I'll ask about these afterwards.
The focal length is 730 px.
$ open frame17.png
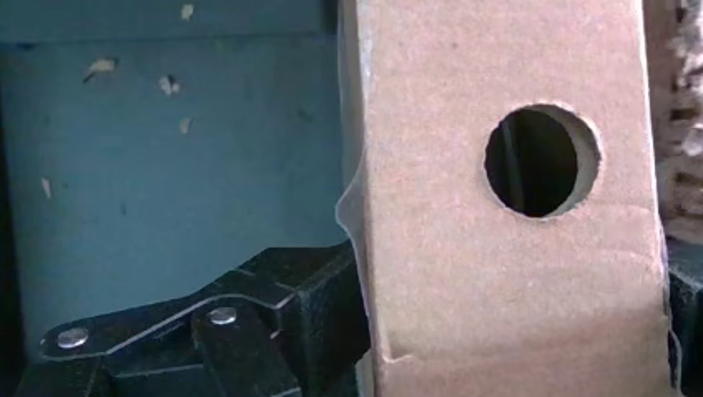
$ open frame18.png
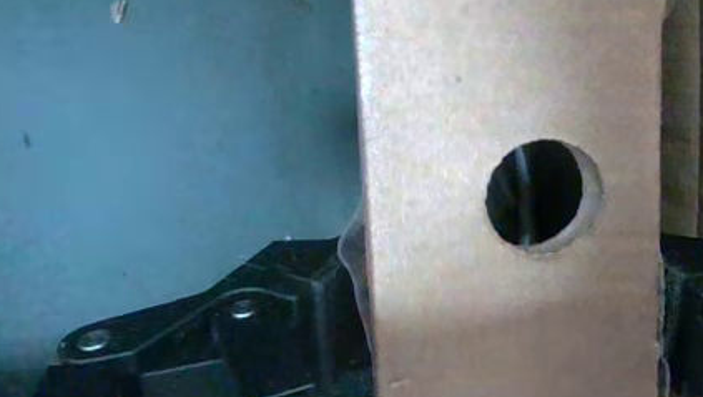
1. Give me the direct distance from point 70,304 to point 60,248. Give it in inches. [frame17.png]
1 inch
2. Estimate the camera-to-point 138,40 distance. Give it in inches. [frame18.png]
9 inches
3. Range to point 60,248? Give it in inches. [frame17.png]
15 inches
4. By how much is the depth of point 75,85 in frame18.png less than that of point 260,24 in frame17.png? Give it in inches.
5 inches
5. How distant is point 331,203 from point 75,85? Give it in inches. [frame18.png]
3 inches
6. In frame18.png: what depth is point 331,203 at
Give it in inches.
10 inches
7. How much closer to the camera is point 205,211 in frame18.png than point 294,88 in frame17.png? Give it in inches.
5 inches
